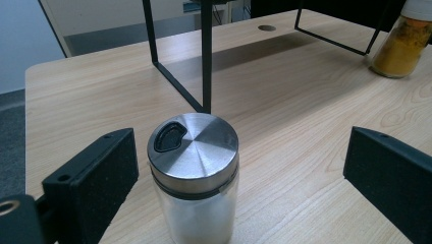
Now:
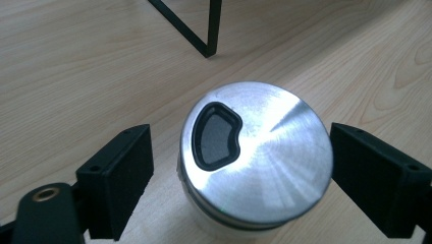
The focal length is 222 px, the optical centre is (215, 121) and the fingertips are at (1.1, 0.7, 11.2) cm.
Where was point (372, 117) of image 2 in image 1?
[338, 166]
